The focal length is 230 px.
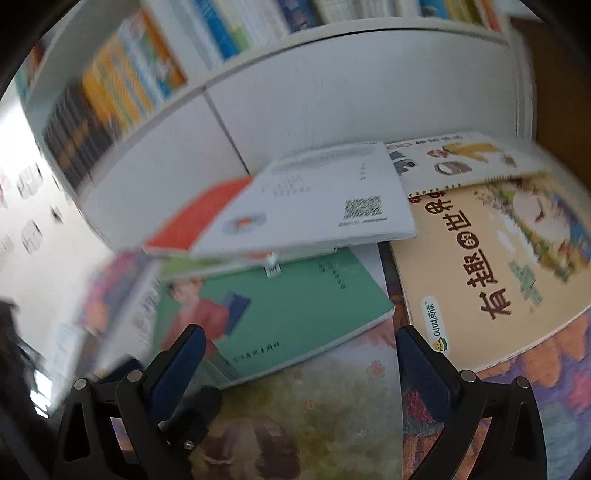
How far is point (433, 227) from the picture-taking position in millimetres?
135

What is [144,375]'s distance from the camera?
0.062 meters

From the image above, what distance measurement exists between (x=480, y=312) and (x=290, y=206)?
15.4 centimetres

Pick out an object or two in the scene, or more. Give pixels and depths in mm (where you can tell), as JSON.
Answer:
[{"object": "yellow book", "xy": [498, 266]}, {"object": "green book", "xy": [288, 303], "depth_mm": 134}]

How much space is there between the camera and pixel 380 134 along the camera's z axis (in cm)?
27.4

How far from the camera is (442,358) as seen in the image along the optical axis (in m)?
0.070

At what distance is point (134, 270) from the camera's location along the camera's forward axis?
0.274m

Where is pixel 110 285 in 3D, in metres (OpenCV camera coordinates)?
(-0.310, 0.042, 0.281)

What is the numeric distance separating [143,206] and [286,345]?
0.455m

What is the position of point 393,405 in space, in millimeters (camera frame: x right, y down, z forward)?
(45, 69, 85)

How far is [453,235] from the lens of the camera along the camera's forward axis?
0.124m

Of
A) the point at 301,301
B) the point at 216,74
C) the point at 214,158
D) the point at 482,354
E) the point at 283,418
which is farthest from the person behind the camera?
the point at 214,158

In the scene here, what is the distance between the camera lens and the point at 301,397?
0.103m

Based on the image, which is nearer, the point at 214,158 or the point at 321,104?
the point at 321,104

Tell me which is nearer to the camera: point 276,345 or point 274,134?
point 276,345

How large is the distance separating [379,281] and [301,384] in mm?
74

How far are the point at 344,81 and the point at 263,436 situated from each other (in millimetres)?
357

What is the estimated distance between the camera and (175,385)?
7.1 cm
